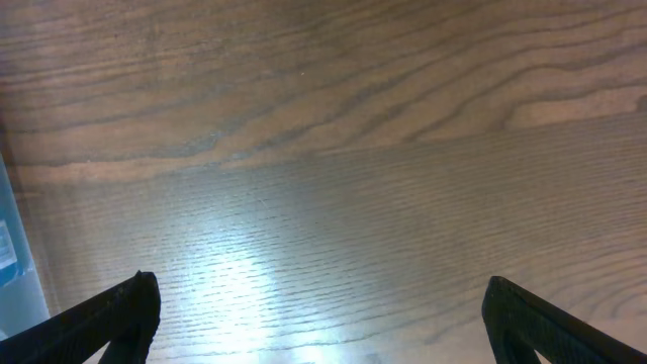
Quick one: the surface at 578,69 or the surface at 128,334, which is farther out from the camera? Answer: The surface at 578,69 is more distant.
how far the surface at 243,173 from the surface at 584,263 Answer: I'd say 29.2 cm.
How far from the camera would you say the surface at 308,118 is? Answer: 24.4 cm, roughly.
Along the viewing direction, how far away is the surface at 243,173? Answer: Maybe 25.0 cm.
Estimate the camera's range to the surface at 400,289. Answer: It's 27.4 cm away.
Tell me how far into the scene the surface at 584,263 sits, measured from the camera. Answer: Around 27.3 cm.
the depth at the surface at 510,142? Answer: 25.1 cm from the camera.
